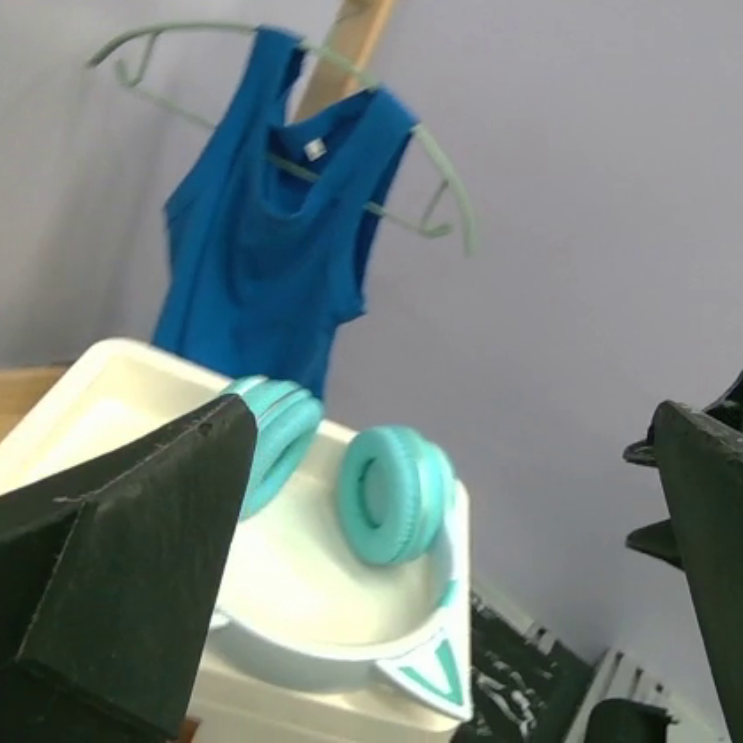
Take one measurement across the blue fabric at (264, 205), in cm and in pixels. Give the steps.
Physical size ≈ 19.4 cm
Edge pixels: (181, 182), (372, 235)
Size in pixels = √((372 - 181)² + (235 - 182)²) = 198 px
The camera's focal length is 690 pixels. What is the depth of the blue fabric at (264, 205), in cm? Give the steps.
Depth = focal length · physical size / size in pixels = 690 · 19.4 / 198 = 67.6 cm
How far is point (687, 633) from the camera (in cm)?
86.1
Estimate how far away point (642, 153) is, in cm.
84.1
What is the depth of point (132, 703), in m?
0.095
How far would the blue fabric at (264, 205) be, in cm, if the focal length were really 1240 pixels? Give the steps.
Depth = focal length · physical size / size in pixels = 1240 · 19.4 / 198 = 121.5 cm
